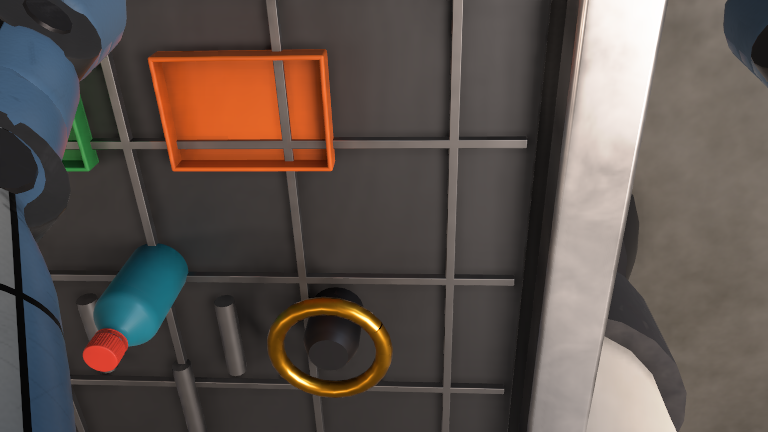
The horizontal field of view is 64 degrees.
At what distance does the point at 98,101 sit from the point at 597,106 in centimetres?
40.3

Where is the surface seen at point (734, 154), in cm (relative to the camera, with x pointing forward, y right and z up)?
(133.6, 75.5, 13.3)

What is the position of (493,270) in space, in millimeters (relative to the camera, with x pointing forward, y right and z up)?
(584, 103, -51)

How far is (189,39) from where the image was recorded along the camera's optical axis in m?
0.492

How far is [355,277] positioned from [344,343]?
6.5 centimetres

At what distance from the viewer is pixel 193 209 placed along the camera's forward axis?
0.570 meters

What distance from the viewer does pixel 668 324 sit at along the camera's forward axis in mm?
1572

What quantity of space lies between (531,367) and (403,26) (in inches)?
13.49

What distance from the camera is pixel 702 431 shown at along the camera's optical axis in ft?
5.747

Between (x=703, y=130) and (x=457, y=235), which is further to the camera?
(x=703, y=130)

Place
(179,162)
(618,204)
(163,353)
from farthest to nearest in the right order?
(163,353) > (179,162) > (618,204)

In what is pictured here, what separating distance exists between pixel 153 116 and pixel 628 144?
0.386 meters

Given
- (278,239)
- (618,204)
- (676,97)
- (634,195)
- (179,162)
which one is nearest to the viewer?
(618,204)

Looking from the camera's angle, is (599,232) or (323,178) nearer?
(599,232)

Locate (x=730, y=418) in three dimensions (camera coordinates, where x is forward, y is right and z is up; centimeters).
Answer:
(172.1, 96.2, -56.2)

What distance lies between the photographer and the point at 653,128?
1317 mm

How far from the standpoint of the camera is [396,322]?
2.042ft

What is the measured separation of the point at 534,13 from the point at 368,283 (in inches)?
11.02

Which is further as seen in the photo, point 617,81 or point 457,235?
point 457,235

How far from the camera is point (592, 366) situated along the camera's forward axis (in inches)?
22.73

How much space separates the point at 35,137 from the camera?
0.070 m

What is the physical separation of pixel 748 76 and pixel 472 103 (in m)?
1.017

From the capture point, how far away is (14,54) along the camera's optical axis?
0.077m
